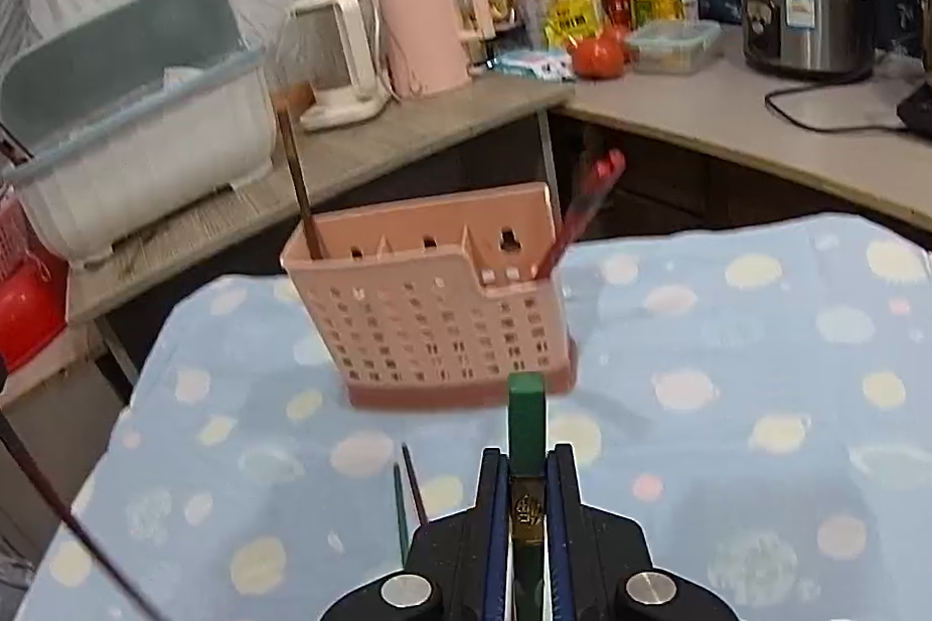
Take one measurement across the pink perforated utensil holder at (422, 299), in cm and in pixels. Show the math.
True span ≈ 15.9 cm
Edge pixels: (411, 201), (442, 408)
Apparent span = √((442 - 411)² + (408 - 201)²) = 209 px
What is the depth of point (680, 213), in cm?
104.5
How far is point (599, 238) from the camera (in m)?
1.238
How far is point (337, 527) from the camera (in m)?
0.400
